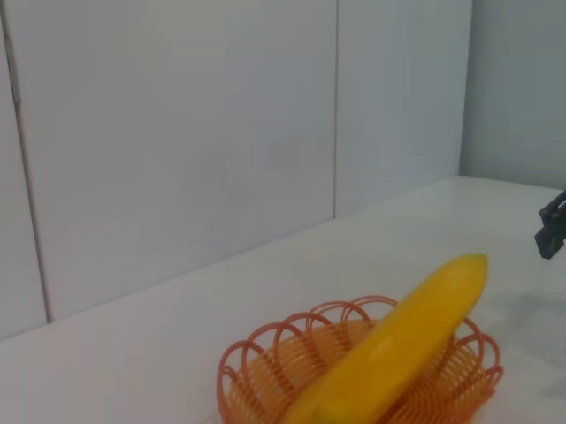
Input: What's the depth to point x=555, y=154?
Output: 84.9 centimetres.
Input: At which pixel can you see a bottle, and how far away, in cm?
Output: I don't see a bottle.
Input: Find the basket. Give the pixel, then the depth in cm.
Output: x=266, y=354, 32.0 centimetres
